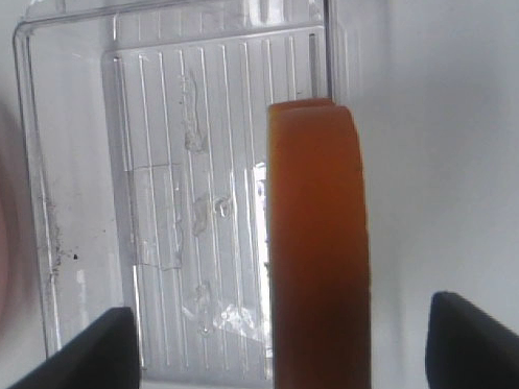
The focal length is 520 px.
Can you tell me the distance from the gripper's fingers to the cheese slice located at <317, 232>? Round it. Estimated at 3cm.
